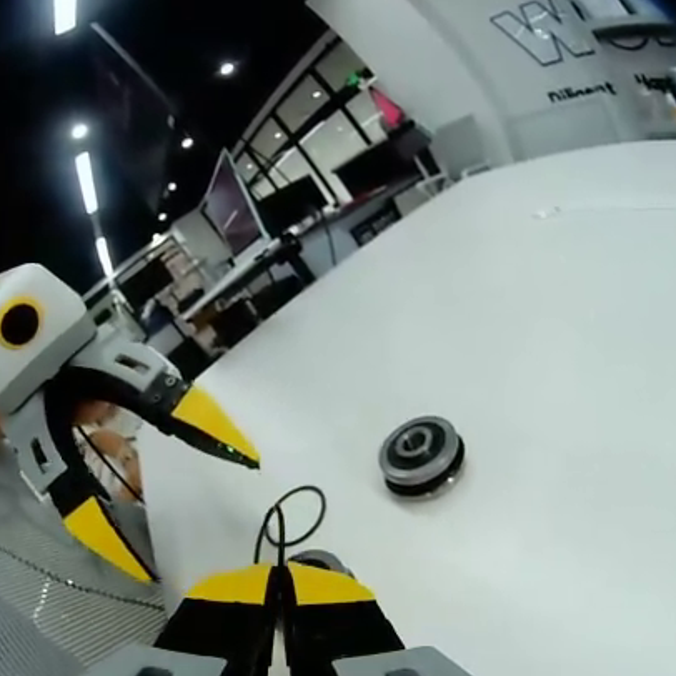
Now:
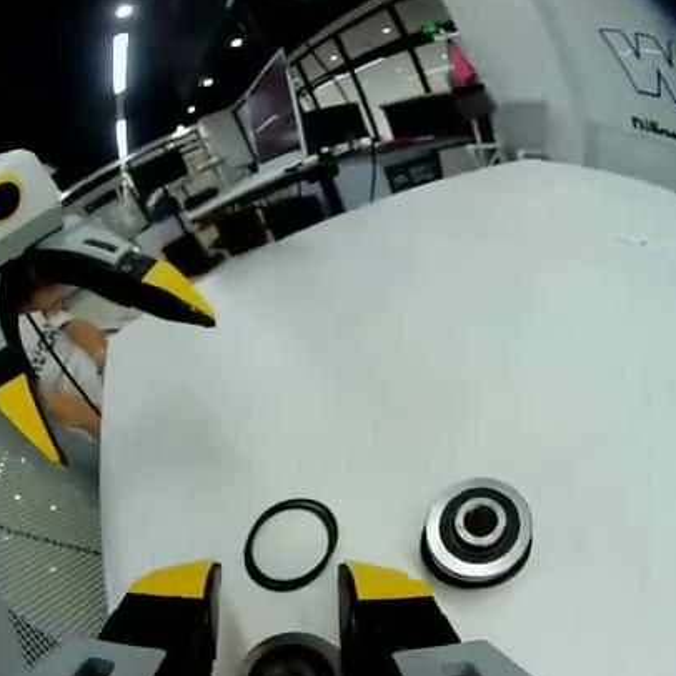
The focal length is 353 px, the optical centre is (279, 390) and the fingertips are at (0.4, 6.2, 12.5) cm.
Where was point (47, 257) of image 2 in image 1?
[82, 375]
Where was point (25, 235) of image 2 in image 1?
[56, 353]
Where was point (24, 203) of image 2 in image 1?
[45, 322]
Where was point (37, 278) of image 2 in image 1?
[78, 395]
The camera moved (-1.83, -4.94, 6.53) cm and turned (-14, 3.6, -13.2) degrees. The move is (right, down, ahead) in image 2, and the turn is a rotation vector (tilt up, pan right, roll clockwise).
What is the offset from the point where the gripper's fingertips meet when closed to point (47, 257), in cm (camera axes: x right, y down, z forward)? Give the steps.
Same point in image 1: (82, 375)
Lens distortion: too large to triangulate
Depth by eye: about 16.4 cm
Right of the camera: about -13.6 cm
Down from the camera: about -7.8 cm
Offset = (right, down, depth) - fingertips = (-13.6, -7.8, 16.4) - (0.4, 6.2, 12.5) = (-14.0, -14.0, 3.9) cm
Between the fingers? no
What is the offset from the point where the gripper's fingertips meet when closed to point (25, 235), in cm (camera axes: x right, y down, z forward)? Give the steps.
Same point in image 1: (56, 353)
Lens distortion: too large to triangulate
Depth by eye: about 14.8 cm
Right of the camera: about -14.4 cm
Down from the camera: about -8.8 cm
Offset = (right, down, depth) - fingertips = (-14.4, -8.8, 14.8) - (0.4, 6.2, 12.5) = (-14.8, -15.0, 2.3) cm
Between the fingers? no
